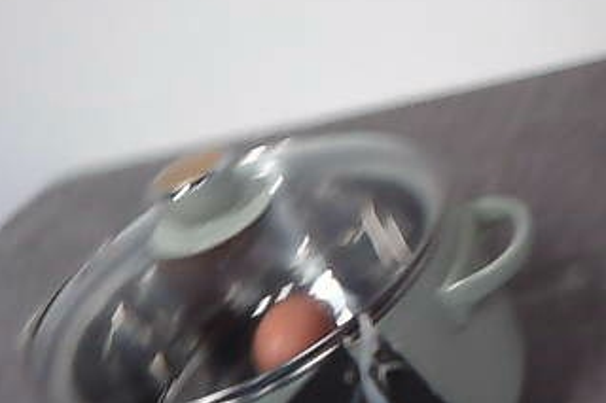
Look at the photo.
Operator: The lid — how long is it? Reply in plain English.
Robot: 23.5 centimetres.
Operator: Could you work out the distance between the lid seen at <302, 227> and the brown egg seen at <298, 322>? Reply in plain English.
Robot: Approximately 7.6 centimetres.
